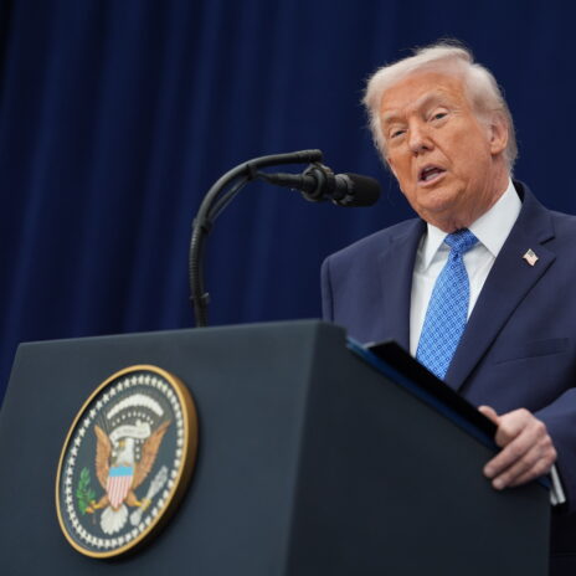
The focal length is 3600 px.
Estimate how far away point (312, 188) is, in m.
5.145
